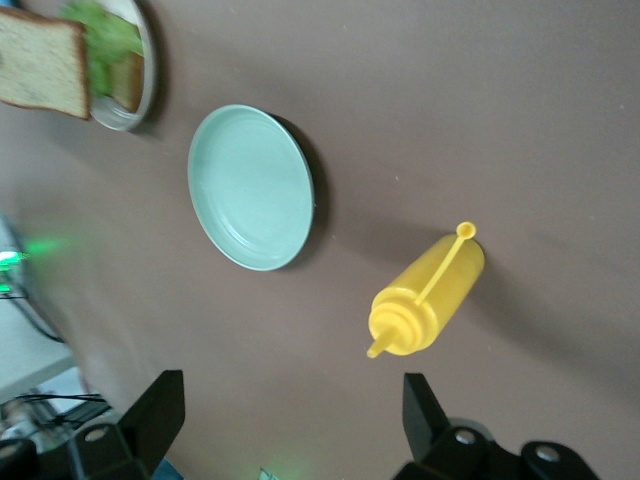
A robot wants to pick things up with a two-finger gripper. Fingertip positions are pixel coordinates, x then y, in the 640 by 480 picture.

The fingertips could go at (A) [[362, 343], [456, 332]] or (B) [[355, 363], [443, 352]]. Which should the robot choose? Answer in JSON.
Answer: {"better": "A", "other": "slips"}

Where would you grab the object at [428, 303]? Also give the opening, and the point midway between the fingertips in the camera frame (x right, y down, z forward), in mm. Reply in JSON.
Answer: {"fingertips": [[369, 289], [441, 354]], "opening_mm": 62, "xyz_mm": [54, 52, 254]}

